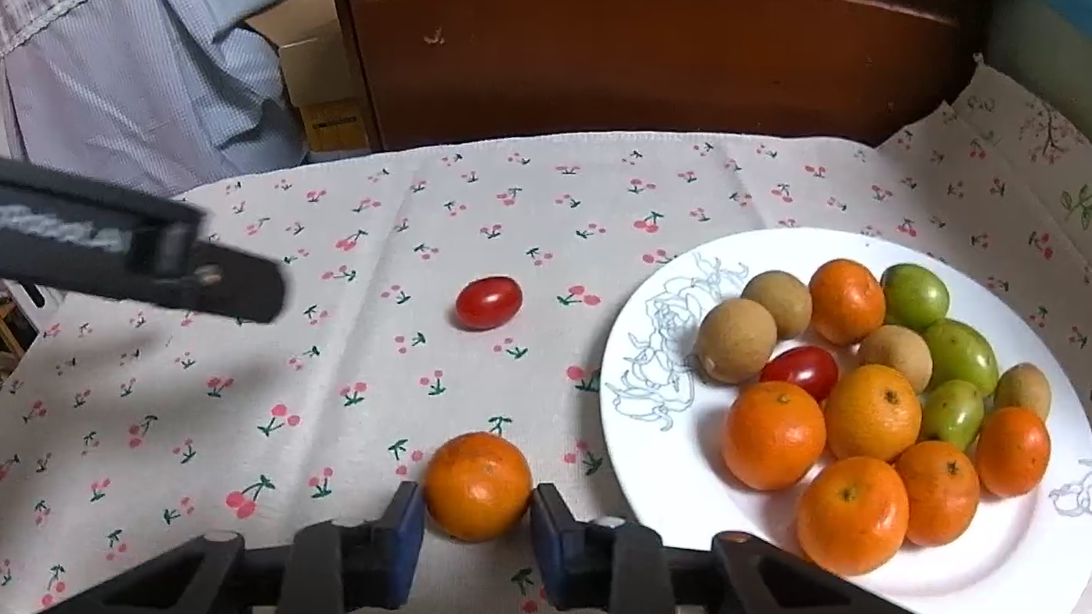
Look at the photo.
| the loose tangerine @ column 476, row 496-the loose cherry tomato @ column 488, row 301 closer to camera | The loose tangerine. |
| point-to-point distance the white plate @ column 647, row 335–the loose tangerine @ column 476, row 496 | 100 millimeters. |
| greater camera distance (the worktop @ column 326, row 186, the white plate @ column 647, row 335) | The worktop. |
| width across the loose cherry tomato @ column 488, row 301 | 28 millimeters. |
